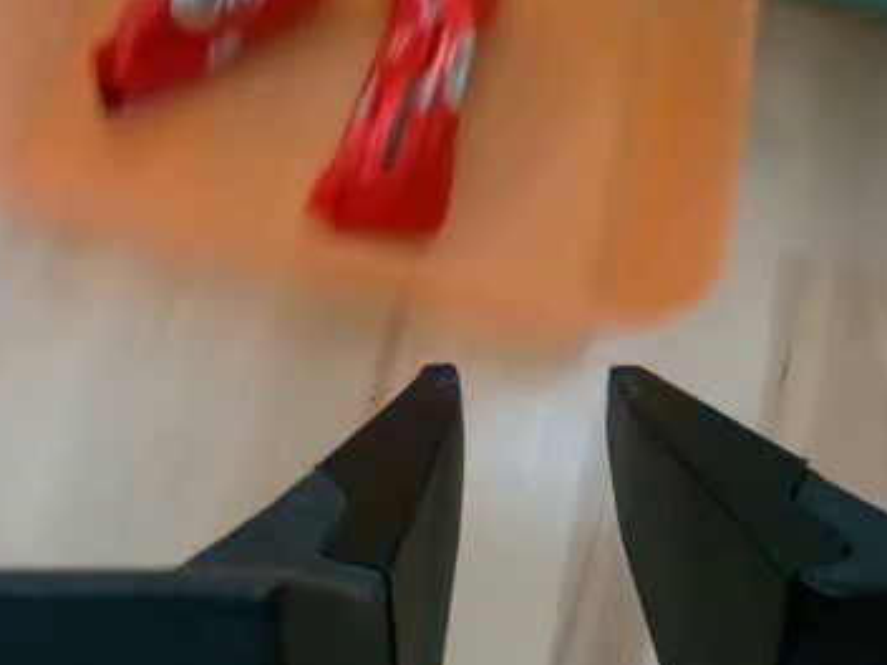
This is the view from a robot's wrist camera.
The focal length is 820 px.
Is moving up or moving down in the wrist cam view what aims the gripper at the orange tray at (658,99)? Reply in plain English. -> I'd say up.
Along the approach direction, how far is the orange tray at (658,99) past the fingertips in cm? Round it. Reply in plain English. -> Estimated 13 centimetres.
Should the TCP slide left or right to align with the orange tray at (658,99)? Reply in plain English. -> The orange tray at (658,99)? right.
